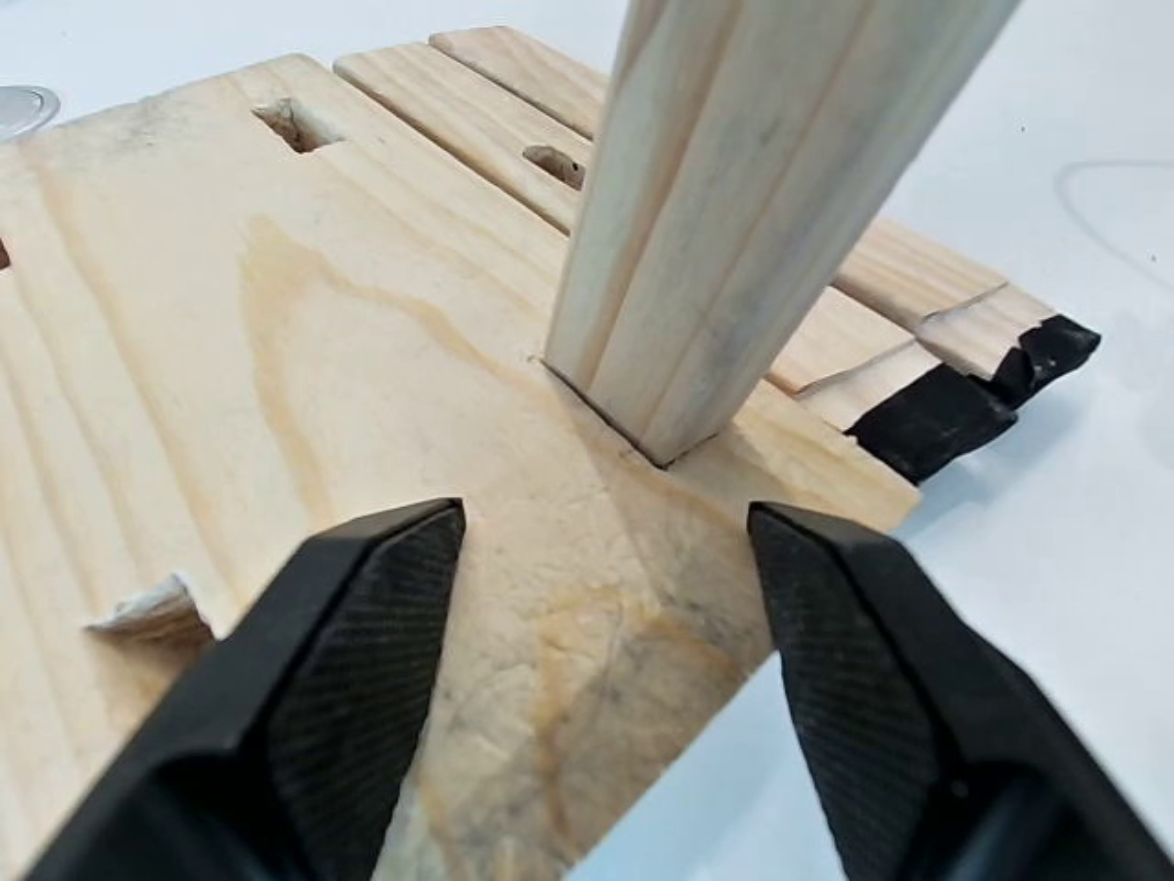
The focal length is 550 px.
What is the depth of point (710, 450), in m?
0.108
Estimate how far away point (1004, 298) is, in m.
0.148
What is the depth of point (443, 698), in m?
0.083
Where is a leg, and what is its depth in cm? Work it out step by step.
Position in the image: (769, 182)
Edge pixels: (612, 77), (854, 243)
Apparent span = √((854 − 612)² + (243 − 77)²) = 293 px
Real span ≈ 3.8 cm
Distance = focal length × real span / apparent span = 550 × 3.8 / 293 = 7.1 cm
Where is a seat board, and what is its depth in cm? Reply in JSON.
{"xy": [276, 366], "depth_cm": 11.2}
